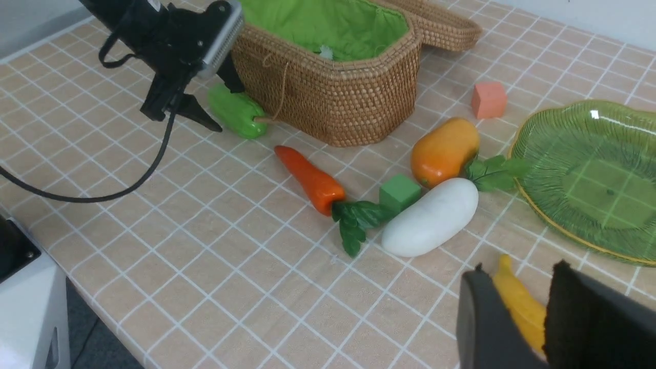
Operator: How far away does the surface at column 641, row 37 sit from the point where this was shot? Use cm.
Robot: Relative to the camera, the surface at column 641, row 37 sits at a depth of 76.3 cm.
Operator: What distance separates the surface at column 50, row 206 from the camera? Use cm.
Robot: Along the camera's viewing axis, the surface at column 50, row 206 is 59.1 cm out.
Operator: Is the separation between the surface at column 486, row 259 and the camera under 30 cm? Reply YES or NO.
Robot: NO
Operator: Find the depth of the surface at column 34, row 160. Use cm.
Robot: The estimated depth of the surface at column 34, row 160 from the camera is 65.1 cm.
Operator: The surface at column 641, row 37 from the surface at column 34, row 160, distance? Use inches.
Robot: distance from the surface at column 641, row 37 to the surface at column 34, row 160 is roughly 37.4 in
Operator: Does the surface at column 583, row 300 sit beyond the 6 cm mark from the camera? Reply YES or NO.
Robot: YES
